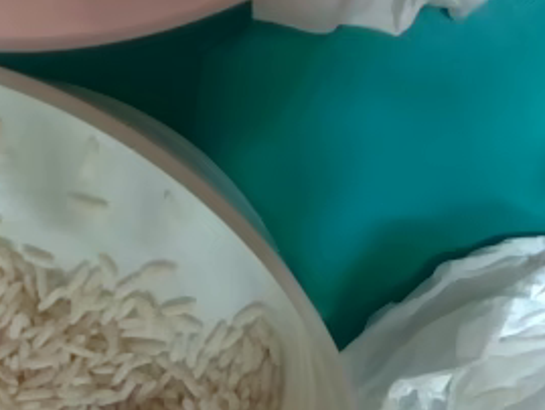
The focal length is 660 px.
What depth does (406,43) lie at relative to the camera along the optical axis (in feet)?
0.361

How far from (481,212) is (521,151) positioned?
1.3 centimetres

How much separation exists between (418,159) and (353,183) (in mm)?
12

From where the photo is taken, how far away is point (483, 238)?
12.0 centimetres

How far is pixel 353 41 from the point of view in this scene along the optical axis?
0.362 ft

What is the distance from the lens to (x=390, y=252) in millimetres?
122

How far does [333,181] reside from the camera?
4.66 inches

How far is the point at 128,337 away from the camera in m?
0.121

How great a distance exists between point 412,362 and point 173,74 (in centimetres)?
6.3

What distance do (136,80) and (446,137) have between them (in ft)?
0.178

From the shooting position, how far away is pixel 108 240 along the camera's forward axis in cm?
11.9

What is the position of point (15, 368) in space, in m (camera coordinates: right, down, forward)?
(-0.047, 0.030, 0.119)

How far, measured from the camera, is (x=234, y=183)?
0.389 ft

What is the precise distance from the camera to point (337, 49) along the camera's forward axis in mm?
111

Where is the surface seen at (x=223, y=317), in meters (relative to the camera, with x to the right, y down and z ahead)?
(-0.009, 0.021, 0.121)

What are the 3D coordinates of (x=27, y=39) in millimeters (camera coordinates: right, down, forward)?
(-24, -16, 65)

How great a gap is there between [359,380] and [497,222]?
0.124ft

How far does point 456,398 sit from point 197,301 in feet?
0.158
